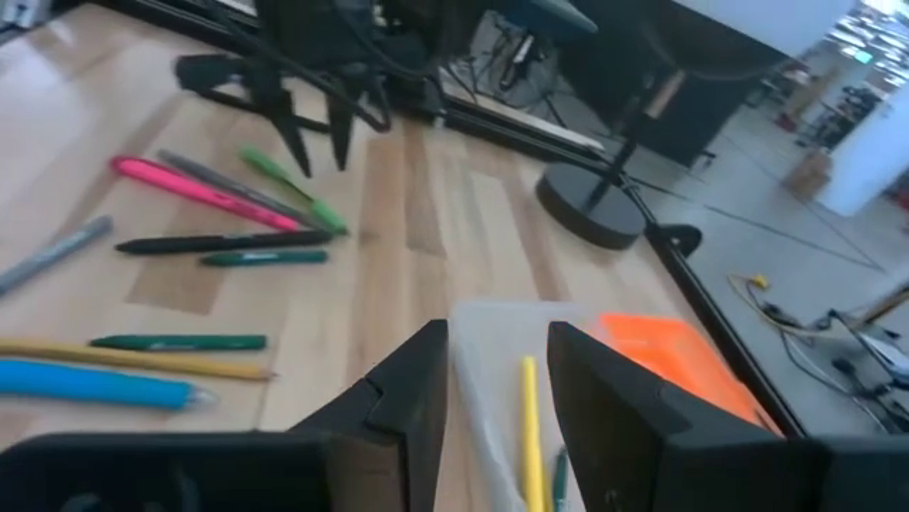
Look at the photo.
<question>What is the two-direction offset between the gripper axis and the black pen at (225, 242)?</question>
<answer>left by 17.4 cm, down by 4.8 cm</answer>
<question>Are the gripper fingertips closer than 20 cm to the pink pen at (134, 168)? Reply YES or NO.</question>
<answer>NO</answer>
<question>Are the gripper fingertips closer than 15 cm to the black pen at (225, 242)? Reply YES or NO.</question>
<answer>NO</answer>
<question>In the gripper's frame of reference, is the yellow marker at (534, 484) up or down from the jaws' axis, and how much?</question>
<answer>down by 16.7 cm</answer>
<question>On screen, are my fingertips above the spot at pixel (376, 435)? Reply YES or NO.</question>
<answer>YES</answer>
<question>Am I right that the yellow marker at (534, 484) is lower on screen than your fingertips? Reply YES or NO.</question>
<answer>YES</answer>
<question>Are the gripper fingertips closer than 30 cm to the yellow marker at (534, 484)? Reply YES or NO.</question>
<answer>YES</answer>
